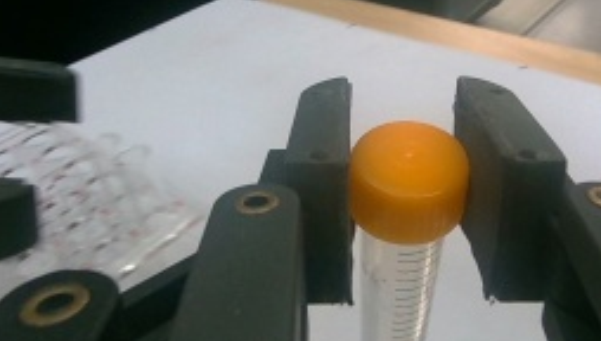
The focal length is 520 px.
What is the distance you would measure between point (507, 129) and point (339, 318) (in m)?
0.222

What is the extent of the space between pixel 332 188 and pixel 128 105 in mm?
441

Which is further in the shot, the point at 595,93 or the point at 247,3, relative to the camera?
the point at 247,3

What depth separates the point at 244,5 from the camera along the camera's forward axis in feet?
2.122

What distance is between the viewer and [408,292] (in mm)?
102

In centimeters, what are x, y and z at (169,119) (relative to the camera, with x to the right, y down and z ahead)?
(-11.1, -4.5, 45.8)

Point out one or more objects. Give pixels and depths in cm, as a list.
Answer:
- orange-capped tube (408, 200): 8.4 cm

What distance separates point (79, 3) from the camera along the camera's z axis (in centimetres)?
107.1

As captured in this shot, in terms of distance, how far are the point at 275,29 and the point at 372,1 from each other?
1030 millimetres

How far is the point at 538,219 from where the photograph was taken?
74 mm

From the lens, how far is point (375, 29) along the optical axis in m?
0.588

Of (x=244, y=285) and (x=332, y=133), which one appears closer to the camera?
(x=244, y=285)

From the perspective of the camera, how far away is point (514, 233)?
0.076 metres

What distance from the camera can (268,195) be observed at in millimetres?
73

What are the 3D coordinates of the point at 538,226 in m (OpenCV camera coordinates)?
(0.036, 0.009, 0.075)

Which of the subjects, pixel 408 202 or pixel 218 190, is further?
pixel 218 190

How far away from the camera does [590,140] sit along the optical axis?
1.198ft
